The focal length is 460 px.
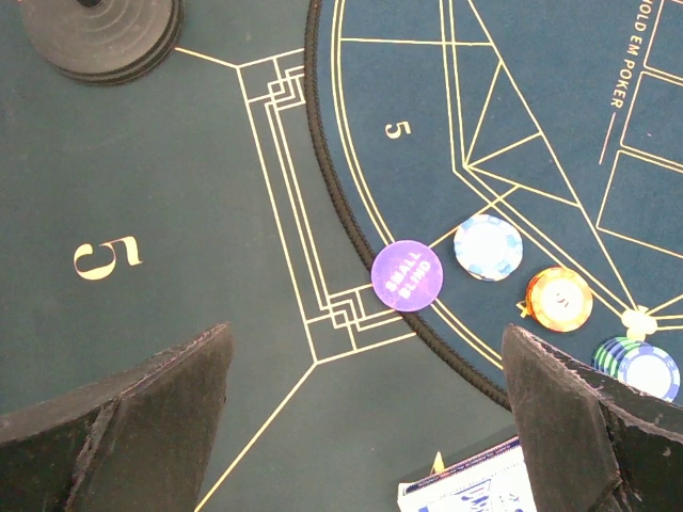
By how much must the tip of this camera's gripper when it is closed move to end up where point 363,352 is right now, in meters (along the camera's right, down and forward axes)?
(0.007, 0.039, 0.156)

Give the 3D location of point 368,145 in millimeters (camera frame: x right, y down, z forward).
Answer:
(20, -77, 320)

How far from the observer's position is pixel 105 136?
1.123 ft

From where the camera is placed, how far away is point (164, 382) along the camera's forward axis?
10.6cm

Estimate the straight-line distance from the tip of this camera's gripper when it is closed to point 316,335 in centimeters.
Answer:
16.5

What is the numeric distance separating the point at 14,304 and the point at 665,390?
0.429 metres

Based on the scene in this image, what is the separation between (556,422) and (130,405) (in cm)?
8.9

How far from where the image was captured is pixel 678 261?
288 mm

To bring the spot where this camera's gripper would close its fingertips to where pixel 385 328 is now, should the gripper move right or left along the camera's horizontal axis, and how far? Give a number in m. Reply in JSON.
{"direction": "right", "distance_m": 0.022}

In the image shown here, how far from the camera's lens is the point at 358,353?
1.000 ft

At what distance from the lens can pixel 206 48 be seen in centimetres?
34.5

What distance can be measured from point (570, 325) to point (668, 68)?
20.4 centimetres

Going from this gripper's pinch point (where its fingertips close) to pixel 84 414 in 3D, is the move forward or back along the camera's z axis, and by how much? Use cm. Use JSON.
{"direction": "back", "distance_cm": 6.5}

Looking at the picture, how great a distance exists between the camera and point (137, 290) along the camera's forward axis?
325 mm

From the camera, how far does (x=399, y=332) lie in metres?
0.304

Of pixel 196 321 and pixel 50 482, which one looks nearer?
pixel 50 482

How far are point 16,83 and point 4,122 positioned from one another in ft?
0.096

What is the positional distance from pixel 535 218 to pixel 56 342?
334mm

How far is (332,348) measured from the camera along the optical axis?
30.7 centimetres

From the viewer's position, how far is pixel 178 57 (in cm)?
34.6

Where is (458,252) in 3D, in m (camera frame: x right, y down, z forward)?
(0.076, -0.002, 0.291)

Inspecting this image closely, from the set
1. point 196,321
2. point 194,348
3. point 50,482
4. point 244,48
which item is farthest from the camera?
point 244,48

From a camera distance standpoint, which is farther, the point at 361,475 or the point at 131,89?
the point at 131,89

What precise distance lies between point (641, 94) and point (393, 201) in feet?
0.641

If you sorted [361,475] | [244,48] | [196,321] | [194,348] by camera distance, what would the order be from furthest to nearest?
[244,48], [196,321], [361,475], [194,348]

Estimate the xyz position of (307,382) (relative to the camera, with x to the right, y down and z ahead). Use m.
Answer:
(-0.021, 0.084, 0.306)

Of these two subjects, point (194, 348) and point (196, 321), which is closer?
point (194, 348)
